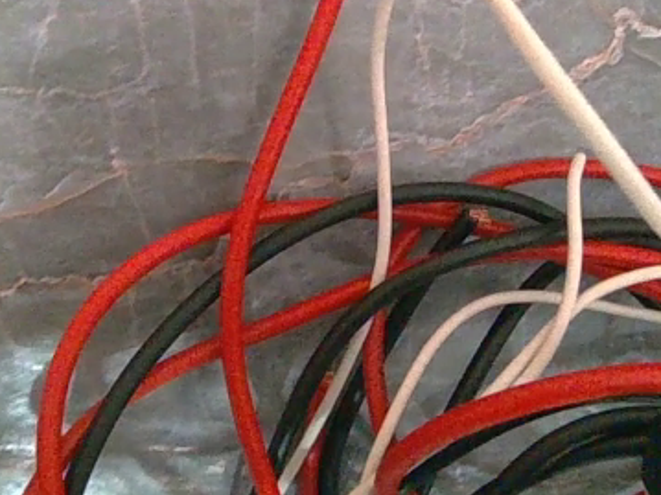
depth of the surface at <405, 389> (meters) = 0.120
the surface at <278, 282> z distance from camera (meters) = 0.119
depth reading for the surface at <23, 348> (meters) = 0.110
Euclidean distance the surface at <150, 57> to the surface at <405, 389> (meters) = 0.066
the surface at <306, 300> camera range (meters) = 0.119
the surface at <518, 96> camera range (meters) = 0.123
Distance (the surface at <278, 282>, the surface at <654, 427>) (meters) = 0.057
